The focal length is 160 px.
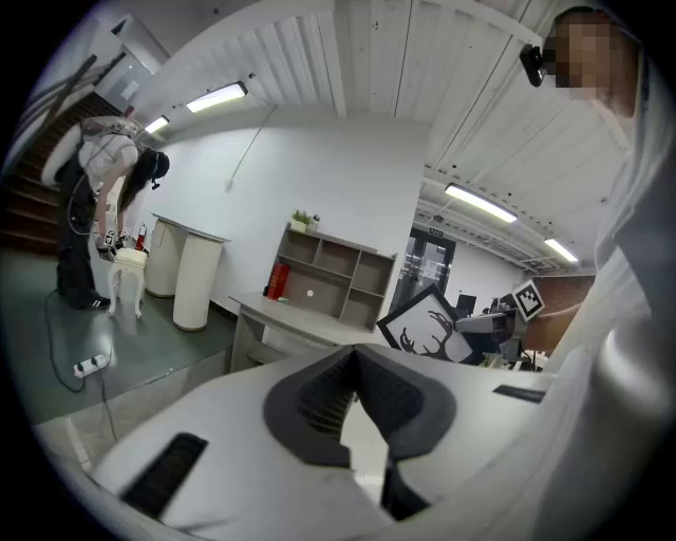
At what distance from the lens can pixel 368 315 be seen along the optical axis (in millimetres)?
1165

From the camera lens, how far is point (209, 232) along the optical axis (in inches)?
54.40

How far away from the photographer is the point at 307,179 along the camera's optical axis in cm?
133.5

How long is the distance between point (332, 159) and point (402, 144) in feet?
2.377

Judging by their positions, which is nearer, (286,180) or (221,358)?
(221,358)

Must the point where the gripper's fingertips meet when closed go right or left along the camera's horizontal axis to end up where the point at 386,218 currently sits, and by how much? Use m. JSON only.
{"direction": "right", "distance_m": 0.336}

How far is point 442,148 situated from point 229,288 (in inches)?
112.68

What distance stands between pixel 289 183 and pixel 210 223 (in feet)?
3.224

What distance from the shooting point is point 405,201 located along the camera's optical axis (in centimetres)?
125.5

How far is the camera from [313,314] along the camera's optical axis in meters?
1.093

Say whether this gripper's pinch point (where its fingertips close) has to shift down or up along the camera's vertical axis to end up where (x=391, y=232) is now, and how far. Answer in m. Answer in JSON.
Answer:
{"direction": "up", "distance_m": 0.335}

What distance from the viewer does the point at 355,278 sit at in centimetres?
120.6

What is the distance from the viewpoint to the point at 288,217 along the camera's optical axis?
4.335ft

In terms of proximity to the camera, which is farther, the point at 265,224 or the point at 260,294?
the point at 265,224

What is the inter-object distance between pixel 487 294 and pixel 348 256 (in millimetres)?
4431

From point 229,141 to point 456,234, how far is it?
4.696 meters

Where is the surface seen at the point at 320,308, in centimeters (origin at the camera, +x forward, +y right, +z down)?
(122.2, -18.6, 31.8)

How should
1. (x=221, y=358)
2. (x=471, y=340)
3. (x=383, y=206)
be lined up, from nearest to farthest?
(x=471, y=340)
(x=221, y=358)
(x=383, y=206)

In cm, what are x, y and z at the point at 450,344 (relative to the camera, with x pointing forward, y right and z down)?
(27.6, 22.0, 16.1)

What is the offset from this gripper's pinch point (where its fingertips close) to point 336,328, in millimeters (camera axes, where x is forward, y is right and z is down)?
(857, -57, 329)

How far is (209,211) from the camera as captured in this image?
140.2 centimetres

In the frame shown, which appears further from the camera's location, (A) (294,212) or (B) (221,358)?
(A) (294,212)

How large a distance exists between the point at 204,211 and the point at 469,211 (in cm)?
407.3

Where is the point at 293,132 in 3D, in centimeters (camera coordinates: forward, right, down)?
(139.4, -56.2, -148.5)

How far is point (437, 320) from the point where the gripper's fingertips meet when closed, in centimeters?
27.2

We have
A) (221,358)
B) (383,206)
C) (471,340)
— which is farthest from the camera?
(383,206)

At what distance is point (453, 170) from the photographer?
1.769 metres
